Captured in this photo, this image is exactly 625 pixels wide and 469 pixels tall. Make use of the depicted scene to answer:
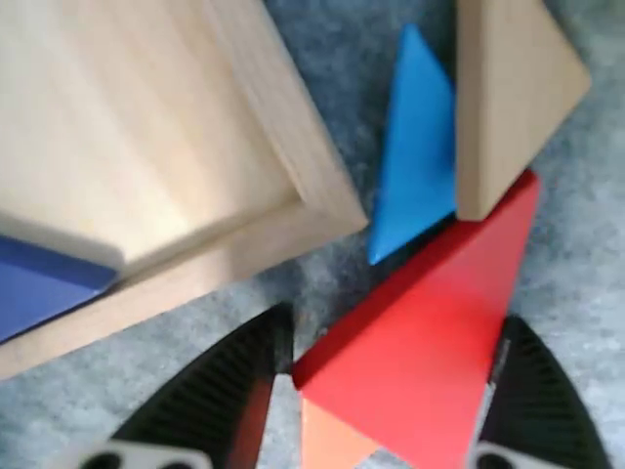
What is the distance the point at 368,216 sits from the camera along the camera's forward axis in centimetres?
10.3

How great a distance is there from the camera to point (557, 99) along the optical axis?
79 millimetres

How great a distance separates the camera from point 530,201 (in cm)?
9.2

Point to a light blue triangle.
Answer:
(415, 148)

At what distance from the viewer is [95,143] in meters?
0.097

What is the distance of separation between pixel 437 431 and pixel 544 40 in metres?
0.095

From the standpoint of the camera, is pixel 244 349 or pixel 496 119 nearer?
pixel 496 119

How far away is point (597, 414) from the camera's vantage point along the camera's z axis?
0.126 meters

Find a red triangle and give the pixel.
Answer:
[430, 331]

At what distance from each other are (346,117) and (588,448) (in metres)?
0.074

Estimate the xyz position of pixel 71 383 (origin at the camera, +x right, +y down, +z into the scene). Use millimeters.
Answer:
(-77, 46, 136)

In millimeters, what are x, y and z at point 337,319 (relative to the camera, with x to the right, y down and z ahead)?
(4, 23, 117)

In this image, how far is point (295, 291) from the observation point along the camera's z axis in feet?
0.375

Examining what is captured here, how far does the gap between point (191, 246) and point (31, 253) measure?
39 mm

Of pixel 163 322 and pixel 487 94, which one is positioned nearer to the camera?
pixel 487 94

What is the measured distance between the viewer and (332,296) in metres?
0.114

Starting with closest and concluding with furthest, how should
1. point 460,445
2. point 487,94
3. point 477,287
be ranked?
point 487,94 < point 477,287 < point 460,445

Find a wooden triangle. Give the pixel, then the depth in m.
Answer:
(508, 88), 0.076 m

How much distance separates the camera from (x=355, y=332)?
10.0cm

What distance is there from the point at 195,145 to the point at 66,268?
46mm
